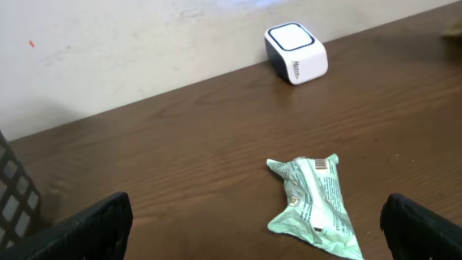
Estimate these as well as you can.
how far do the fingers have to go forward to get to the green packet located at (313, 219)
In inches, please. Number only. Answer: 3.7
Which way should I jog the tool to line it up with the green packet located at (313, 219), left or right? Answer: right
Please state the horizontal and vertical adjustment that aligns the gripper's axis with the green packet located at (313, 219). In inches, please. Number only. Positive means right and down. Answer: 2.1, 4.4
